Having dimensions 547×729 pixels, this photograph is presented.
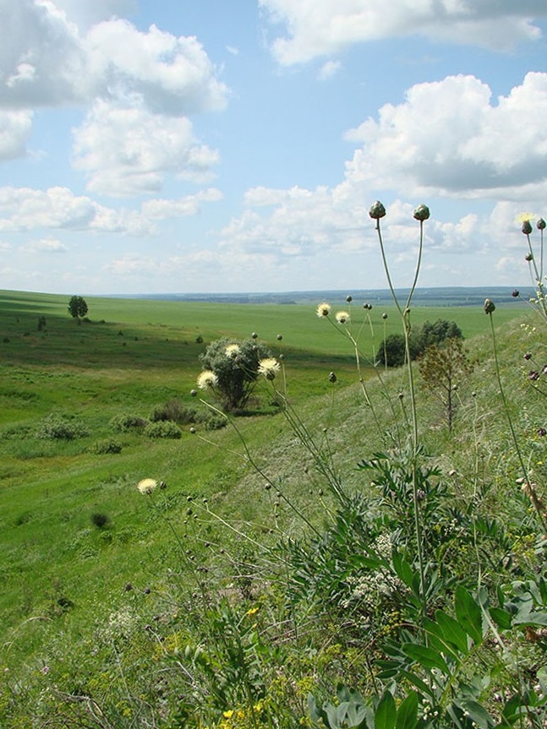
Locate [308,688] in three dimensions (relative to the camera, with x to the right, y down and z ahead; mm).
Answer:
(122, 1146, 2262)

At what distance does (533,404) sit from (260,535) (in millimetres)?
4360

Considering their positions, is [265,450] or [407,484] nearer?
[407,484]

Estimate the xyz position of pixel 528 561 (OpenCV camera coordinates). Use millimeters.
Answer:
(1151, 888, 2889)

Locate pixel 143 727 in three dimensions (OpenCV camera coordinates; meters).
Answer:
(-0.67, 1.86, 3.28)

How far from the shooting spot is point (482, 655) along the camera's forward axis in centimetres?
251

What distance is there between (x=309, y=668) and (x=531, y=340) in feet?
51.5

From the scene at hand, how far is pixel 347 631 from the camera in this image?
3479 mm

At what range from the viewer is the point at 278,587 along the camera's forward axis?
167 inches

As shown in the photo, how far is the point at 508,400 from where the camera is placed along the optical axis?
986 centimetres

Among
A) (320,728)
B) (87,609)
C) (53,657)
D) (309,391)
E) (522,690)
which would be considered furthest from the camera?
(309,391)

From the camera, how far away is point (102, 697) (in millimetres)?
4078

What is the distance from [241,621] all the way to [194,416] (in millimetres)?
42376

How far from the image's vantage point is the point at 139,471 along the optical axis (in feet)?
93.9

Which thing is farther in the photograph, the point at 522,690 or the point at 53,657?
the point at 53,657

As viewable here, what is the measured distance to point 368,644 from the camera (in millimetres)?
2914

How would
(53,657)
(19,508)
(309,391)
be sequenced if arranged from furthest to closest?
(309,391)
(19,508)
(53,657)

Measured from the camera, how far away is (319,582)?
3301 mm

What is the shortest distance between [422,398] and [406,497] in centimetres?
1213

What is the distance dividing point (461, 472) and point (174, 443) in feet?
104

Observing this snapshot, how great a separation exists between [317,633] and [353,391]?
2159cm

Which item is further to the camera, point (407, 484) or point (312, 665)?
point (407, 484)

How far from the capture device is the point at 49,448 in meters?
38.7
